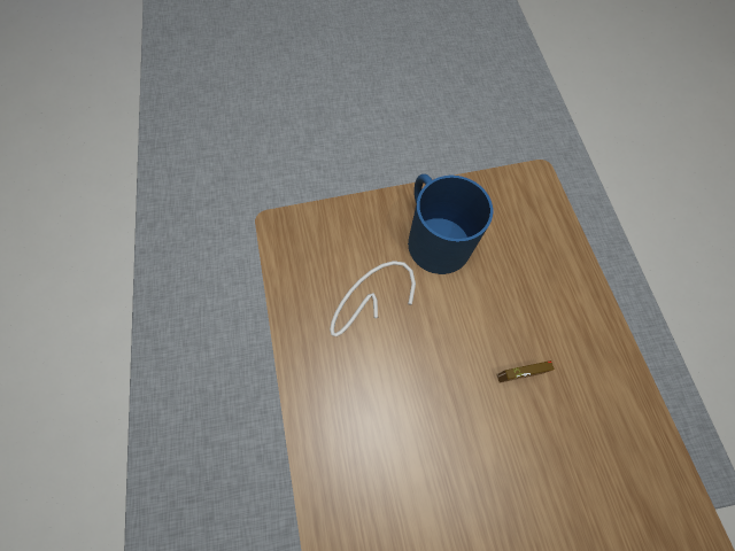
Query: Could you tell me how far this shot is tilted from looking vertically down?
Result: 22 deg.
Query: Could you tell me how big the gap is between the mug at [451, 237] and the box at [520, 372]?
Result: 5.3 inches.
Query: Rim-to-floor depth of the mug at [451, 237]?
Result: 3.6 inches.
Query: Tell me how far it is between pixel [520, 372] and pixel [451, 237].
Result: 7.5 inches.
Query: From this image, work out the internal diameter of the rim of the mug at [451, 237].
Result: 3.0 inches.
